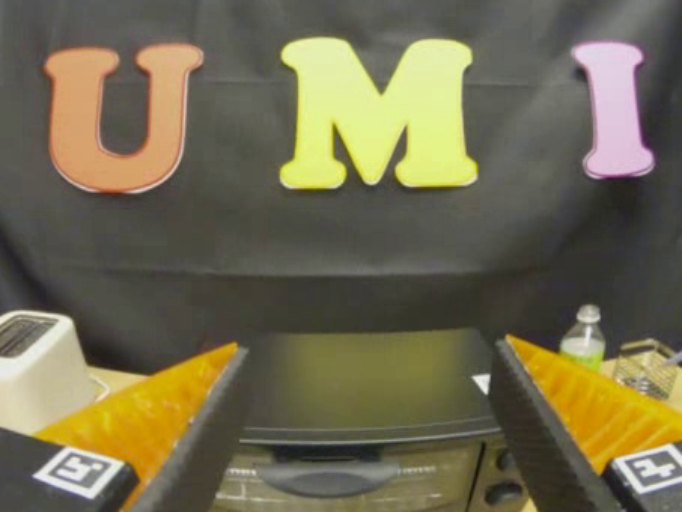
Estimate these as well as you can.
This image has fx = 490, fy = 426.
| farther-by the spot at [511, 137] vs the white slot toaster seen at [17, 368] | 369mm |
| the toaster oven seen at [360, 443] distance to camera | 347mm |
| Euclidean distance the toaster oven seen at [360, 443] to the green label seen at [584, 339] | 345mm |
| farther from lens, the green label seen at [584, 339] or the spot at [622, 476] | the green label seen at [584, 339] |
